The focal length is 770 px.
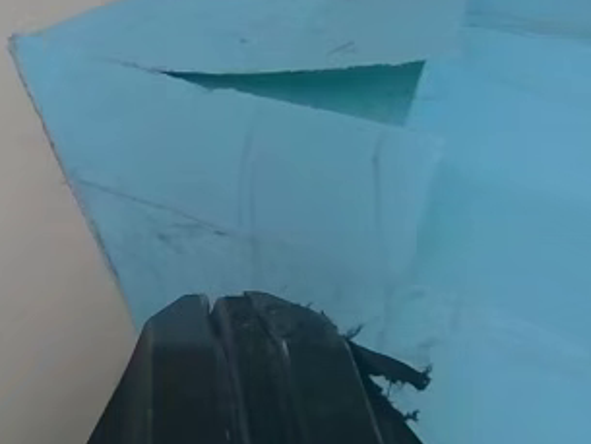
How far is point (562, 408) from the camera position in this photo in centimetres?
9.4

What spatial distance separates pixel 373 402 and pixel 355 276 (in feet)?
0.11

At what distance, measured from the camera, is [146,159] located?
0.11 metres

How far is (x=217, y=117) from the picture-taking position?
113 mm

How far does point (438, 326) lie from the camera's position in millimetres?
100

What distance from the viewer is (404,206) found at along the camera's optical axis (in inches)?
4.20

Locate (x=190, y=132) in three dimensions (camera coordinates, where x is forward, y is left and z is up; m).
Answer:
(0.112, 0.015, 0.013)

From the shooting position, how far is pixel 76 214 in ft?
0.35

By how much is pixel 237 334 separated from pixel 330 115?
48 mm

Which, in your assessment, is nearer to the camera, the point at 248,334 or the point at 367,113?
the point at 248,334

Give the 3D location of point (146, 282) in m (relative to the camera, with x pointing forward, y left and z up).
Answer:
(0.101, 0.020, -0.008)

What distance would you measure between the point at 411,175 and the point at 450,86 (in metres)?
0.02

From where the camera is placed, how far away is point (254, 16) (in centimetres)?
12.7

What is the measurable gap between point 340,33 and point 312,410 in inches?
2.90

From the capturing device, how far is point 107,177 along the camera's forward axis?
109mm

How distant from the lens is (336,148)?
11.1cm

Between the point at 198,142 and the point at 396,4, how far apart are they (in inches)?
1.68

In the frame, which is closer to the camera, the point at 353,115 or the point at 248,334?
the point at 248,334

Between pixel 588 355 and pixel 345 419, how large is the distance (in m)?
0.04

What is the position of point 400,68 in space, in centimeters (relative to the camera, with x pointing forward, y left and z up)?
(12.0, -1.5, 2.3)

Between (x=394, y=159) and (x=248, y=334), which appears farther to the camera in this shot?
(x=394, y=159)
